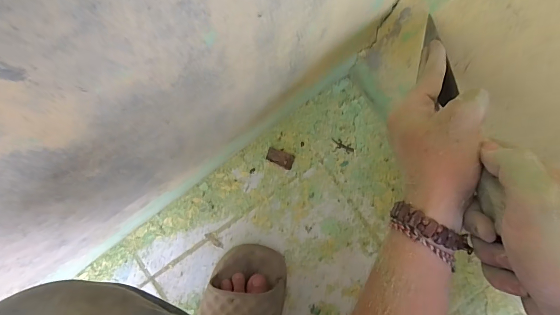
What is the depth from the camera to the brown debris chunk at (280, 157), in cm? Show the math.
Edge pixels: (267, 153), (293, 163)
Physical span across the view ~ 4.1 cm
Span in pixels = sqrt((293 - 267)**2 + (163 - 153)**2) = 28 px
Focal length ~ 330 px
Depth = focal length * physical span / span in pixels = 330 * 4.1 / 28 = 48.3 cm
